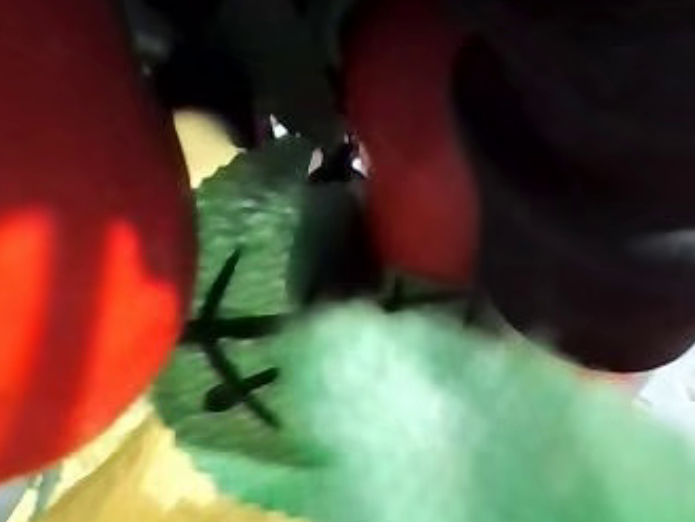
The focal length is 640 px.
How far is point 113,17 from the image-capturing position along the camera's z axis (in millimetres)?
66

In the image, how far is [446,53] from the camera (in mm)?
64

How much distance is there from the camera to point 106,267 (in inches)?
2.74

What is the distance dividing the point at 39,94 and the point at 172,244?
20 millimetres

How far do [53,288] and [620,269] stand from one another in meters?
0.058

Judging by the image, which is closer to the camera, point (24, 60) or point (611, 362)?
point (24, 60)

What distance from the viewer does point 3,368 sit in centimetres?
6.7

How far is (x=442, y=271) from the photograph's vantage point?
8.1cm

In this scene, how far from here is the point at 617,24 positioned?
0.051 m

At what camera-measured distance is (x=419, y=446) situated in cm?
8.6

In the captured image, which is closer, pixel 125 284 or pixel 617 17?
pixel 617 17

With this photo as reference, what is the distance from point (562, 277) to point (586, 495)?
0.034 meters

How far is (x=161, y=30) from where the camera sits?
89 millimetres

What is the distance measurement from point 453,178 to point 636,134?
0.021 metres

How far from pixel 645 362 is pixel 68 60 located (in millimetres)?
73

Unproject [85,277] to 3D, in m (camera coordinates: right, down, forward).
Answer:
(-0.026, 0.002, 0.068)

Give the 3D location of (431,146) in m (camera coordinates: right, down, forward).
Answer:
(0.009, -0.012, 0.069)

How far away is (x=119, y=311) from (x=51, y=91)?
0.024 meters

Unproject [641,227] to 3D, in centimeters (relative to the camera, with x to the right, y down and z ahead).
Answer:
(3.0, -0.3, 6.3)

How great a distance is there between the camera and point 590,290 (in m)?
0.071
